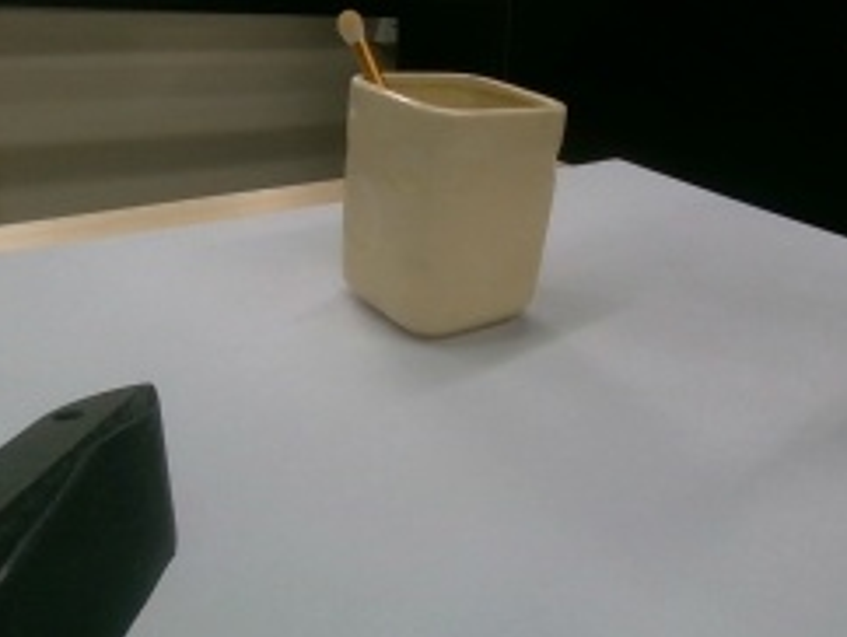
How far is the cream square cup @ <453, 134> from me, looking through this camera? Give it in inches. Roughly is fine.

12

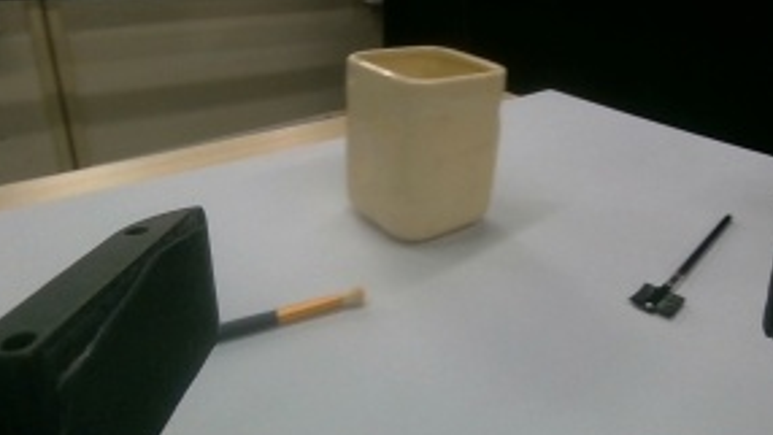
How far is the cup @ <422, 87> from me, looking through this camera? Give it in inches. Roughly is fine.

13

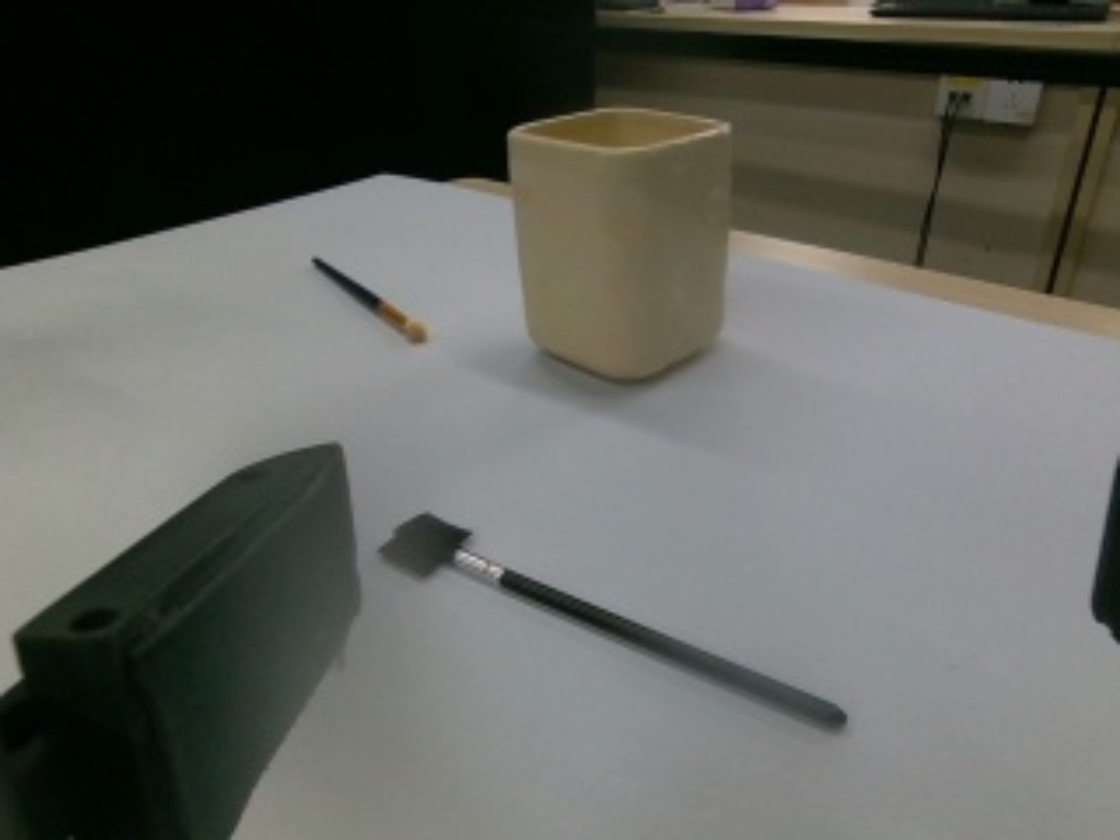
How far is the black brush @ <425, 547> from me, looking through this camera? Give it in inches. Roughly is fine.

10

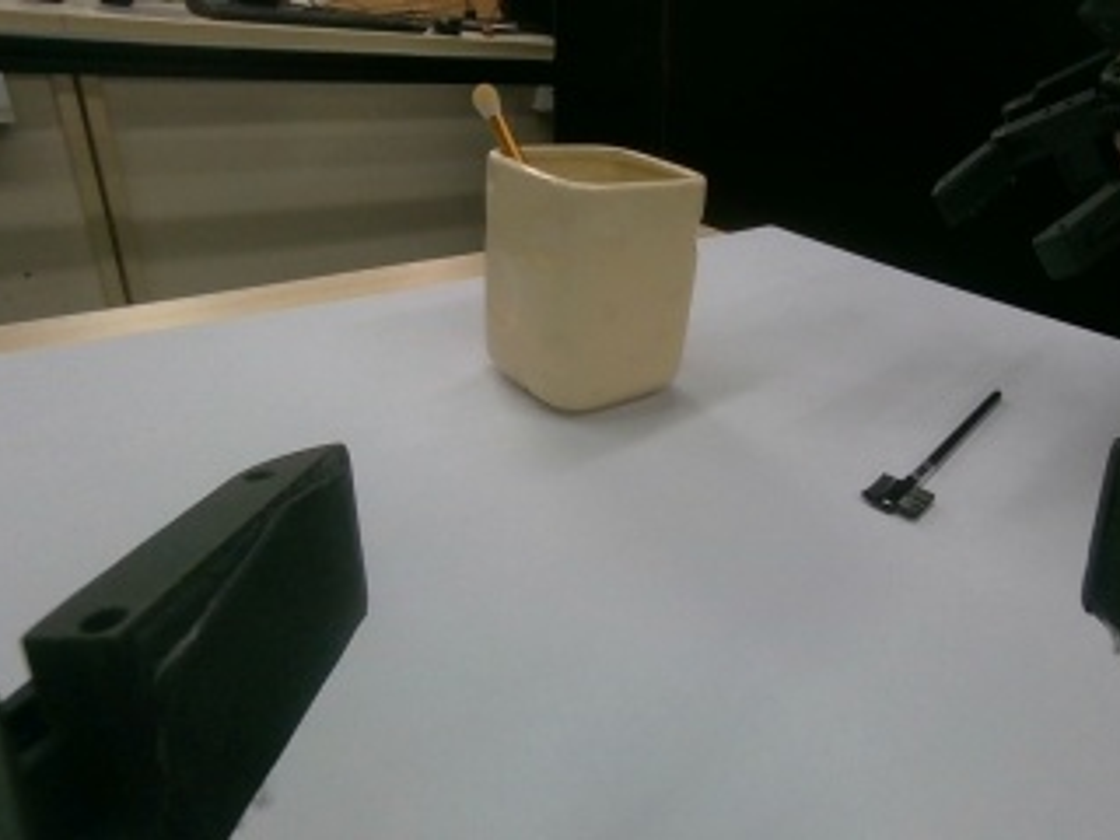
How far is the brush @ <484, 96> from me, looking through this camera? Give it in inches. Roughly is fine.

13

